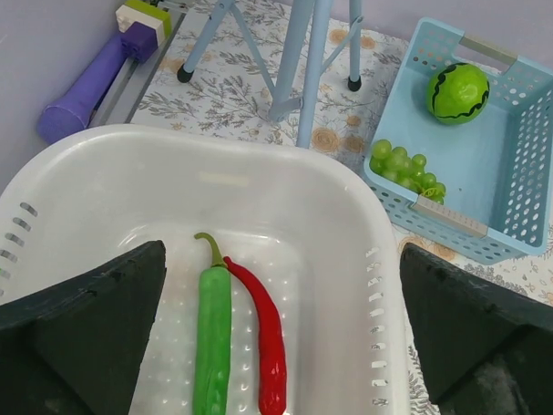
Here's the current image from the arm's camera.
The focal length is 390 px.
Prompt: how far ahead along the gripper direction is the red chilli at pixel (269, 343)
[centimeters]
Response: 5.2 centimeters

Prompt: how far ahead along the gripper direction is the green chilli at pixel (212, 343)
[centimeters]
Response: 4.8 centimeters

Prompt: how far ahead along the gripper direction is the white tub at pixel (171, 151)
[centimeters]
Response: 16.4 centimeters

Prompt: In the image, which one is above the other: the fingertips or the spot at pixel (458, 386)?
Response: the fingertips

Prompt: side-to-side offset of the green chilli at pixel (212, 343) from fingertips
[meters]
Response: 0.064 meters left

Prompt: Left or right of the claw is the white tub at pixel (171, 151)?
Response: left

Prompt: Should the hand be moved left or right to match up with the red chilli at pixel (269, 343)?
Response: left

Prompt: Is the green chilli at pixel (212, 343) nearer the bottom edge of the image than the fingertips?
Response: yes

